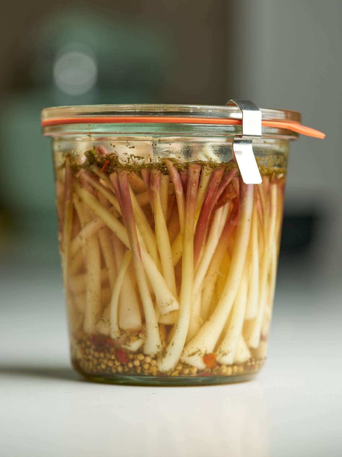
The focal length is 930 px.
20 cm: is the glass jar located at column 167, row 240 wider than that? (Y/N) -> N.
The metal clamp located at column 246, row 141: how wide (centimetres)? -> Approximately 1.1 cm.
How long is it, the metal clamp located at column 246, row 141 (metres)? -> Approximately 0.034 m.
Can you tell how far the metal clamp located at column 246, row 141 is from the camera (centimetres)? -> Approximately 38.5 cm.
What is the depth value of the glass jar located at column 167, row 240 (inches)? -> Approximately 15.1 in.
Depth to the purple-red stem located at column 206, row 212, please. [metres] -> Approximately 0.384 m.
